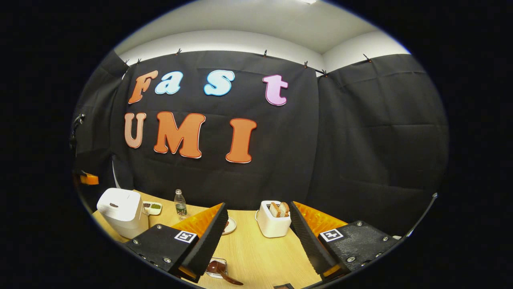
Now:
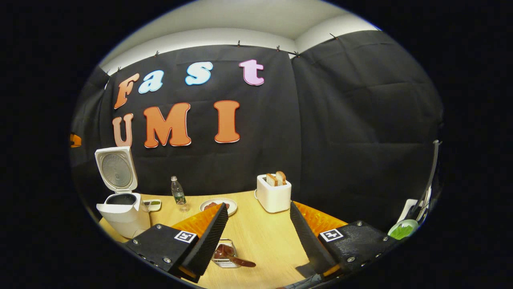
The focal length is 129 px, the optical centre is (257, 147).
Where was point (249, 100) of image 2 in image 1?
[267, 121]
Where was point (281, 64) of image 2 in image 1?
[306, 84]
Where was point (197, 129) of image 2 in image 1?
[209, 143]
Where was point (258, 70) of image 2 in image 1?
[281, 88]
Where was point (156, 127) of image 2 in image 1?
[168, 134]
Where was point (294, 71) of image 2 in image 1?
[319, 93]
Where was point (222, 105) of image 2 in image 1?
[238, 123]
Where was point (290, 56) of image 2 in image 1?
[317, 74]
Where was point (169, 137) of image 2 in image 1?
[180, 146]
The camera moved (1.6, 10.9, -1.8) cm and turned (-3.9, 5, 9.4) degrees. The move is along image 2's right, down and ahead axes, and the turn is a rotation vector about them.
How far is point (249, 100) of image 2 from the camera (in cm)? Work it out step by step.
In image 1: (267, 121)
Lens distortion: too large to triangulate
Depth by eye ~ 80.9 cm
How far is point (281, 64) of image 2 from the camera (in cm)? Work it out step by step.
In image 1: (306, 84)
Lens distortion: too large to triangulate
Depth by eye ~ 85.4 cm
